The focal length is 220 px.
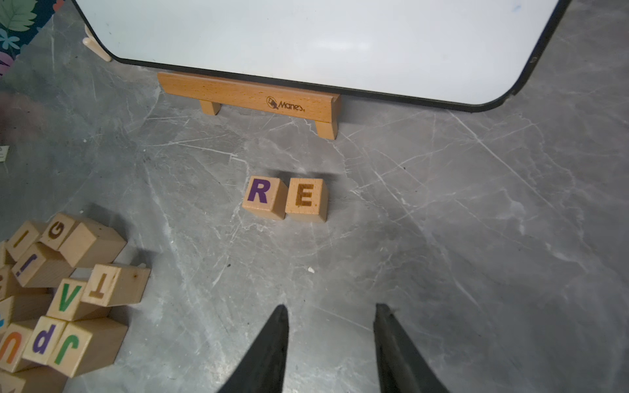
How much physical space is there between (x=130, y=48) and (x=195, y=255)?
0.208m

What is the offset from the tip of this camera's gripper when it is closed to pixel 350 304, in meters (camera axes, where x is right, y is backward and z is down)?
(0.021, -0.083, 0.034)

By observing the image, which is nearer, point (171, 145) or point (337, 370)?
point (337, 370)

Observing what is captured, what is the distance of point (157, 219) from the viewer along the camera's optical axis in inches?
9.41

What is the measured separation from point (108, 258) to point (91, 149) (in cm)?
16.3

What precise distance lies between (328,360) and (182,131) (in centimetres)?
28.4

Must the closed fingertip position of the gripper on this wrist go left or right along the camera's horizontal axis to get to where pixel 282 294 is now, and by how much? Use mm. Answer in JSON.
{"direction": "left", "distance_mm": 36}

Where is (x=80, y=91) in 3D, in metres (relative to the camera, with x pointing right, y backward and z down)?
(-0.378, -0.343, -0.145)

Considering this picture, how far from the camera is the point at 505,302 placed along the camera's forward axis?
0.526 feet

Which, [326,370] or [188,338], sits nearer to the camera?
[326,370]

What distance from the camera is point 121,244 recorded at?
0.759ft

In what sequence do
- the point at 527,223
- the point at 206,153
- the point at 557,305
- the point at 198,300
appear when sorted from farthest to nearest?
the point at 206,153, the point at 198,300, the point at 527,223, the point at 557,305

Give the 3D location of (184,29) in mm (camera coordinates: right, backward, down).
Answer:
(-118, -187, -128)

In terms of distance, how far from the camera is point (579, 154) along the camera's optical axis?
0.607ft

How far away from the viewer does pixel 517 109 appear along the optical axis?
8.17 inches

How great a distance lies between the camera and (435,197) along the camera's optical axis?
194 millimetres

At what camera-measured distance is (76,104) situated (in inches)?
13.12

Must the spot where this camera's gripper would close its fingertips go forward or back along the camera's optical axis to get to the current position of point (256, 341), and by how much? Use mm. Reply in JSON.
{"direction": "back", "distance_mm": 18}

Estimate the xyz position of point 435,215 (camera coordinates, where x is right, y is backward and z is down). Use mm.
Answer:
(96, -189, 19)

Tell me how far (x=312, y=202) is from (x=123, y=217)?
228 millimetres

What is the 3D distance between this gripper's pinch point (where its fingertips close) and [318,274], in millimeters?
96

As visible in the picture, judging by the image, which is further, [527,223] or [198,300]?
[198,300]

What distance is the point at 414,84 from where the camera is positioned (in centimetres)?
16.1

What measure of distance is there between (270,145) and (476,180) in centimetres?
20.2

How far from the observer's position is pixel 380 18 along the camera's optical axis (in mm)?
140

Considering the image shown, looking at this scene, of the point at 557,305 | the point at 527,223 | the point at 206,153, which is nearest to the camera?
the point at 557,305

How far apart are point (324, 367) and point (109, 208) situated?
11.23 inches
